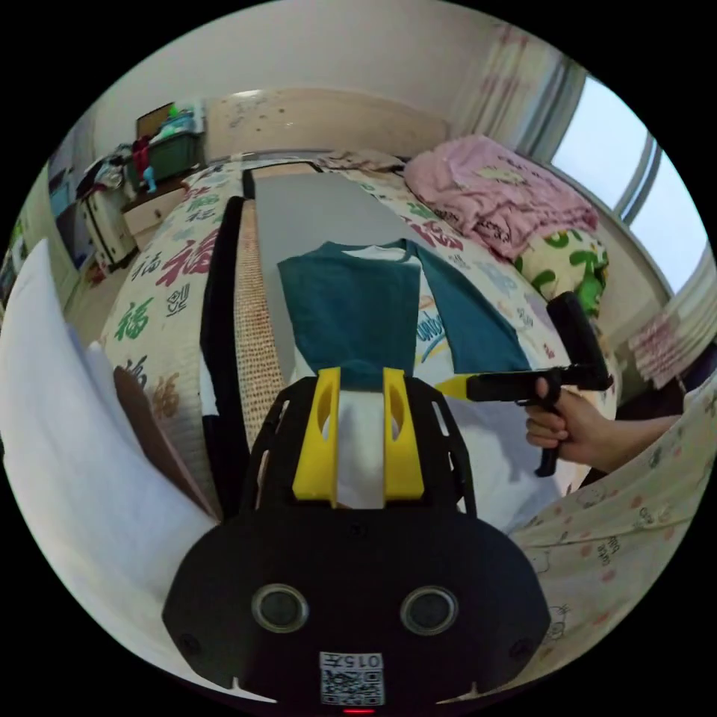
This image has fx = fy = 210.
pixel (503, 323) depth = 490 mm
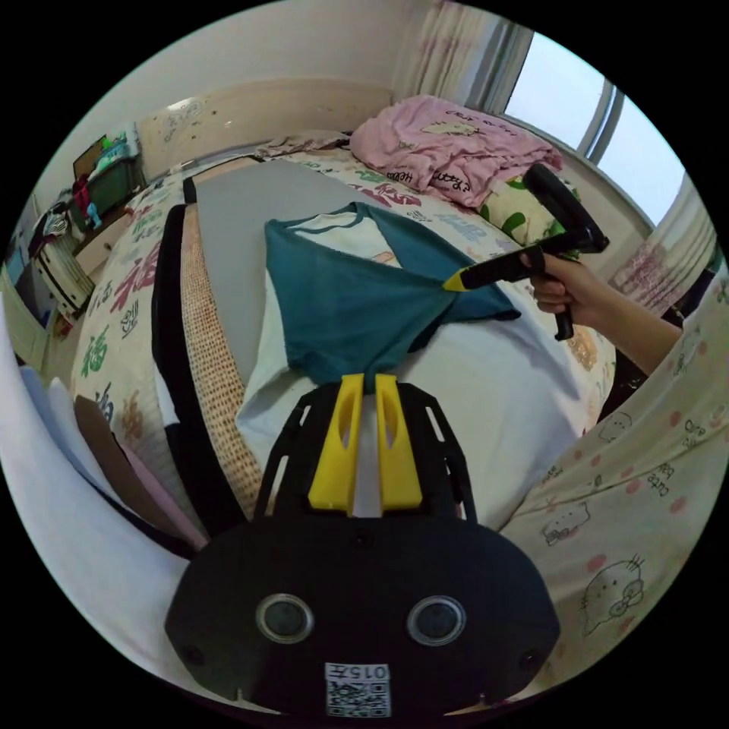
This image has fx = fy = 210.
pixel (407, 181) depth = 719 mm
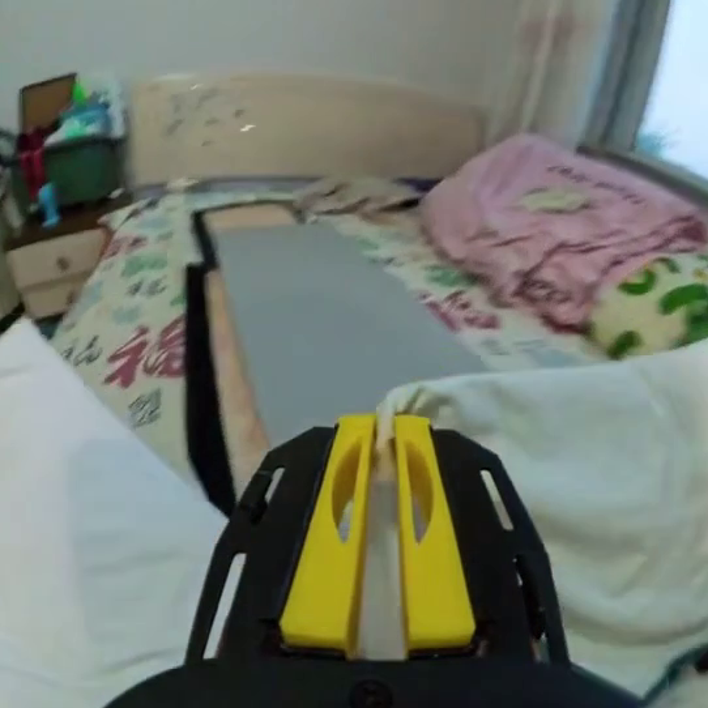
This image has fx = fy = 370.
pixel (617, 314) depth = 1001 mm
